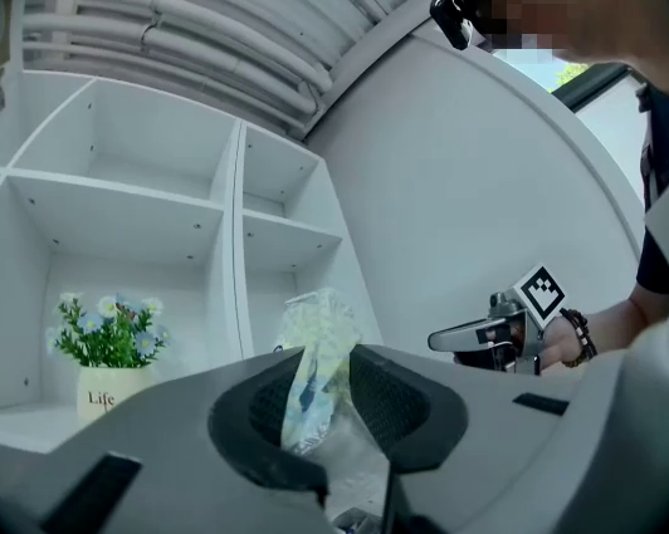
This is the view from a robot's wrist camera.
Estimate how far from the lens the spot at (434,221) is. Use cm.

62.7 centimetres

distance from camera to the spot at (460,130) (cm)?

54.5 centimetres

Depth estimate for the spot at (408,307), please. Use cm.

68.3 centimetres

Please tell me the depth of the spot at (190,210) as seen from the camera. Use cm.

25.6 centimetres

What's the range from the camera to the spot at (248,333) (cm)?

23.7 centimetres

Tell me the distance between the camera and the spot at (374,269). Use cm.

80.3 centimetres

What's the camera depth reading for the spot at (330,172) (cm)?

106.0 centimetres

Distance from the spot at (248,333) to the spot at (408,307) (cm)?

59.6 centimetres

